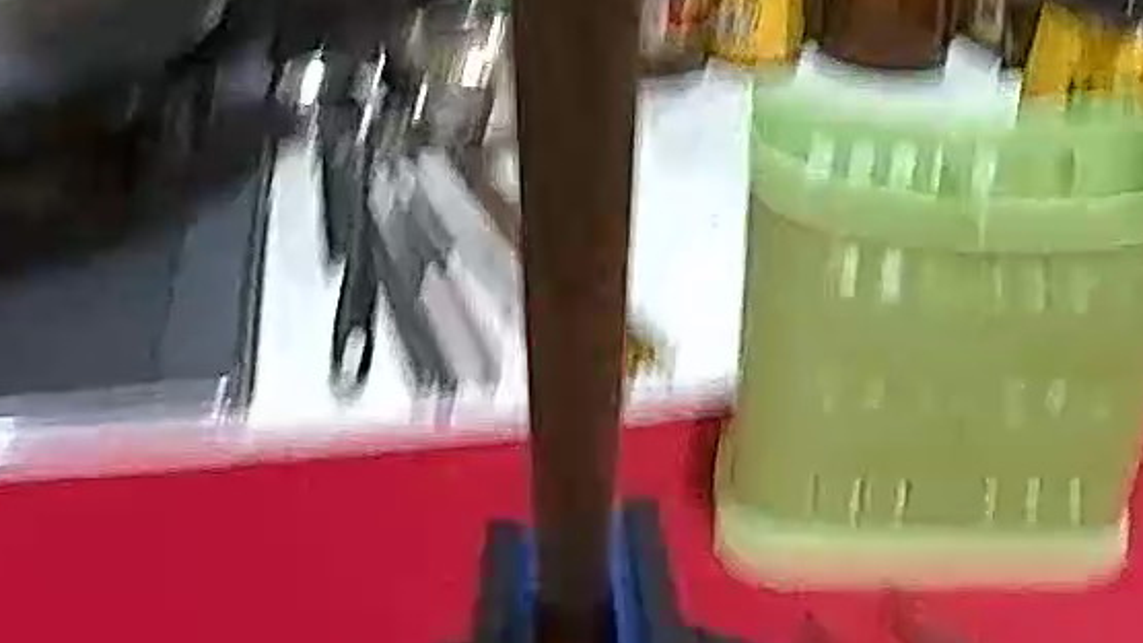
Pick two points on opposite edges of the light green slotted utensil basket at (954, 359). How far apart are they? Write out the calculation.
Real size ≈ 16.5 cm
Edge pixels: (937, 587), (988, 95)
Size in pixels = √((988 - 937)² + (587 - 95)²) = 495 px
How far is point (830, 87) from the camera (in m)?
0.813
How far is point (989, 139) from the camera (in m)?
0.412
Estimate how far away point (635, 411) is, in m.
0.472
